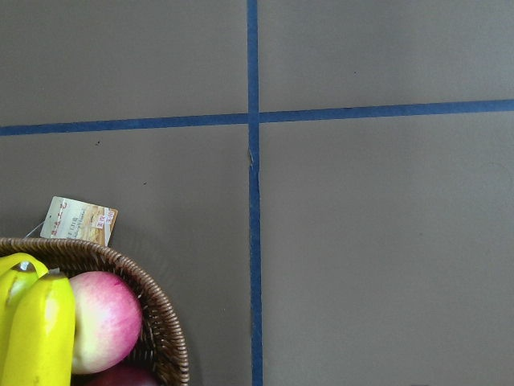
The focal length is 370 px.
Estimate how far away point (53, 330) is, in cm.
25.9
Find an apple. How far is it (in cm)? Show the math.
Pixel: (108, 307)
Endpoints: (105, 271), (107, 368)
Apparent span = √((107 - 105)² + (368 - 271)²) = 97 px
Physical span ≈ 7.8 cm
Depth = focal length × physical span / apparent span = 370 × 7.8 / 97 = 29.8 cm
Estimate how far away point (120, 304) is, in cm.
30.7
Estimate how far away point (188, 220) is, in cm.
36.4
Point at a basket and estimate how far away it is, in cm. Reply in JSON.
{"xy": [159, 351], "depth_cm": 35.0}
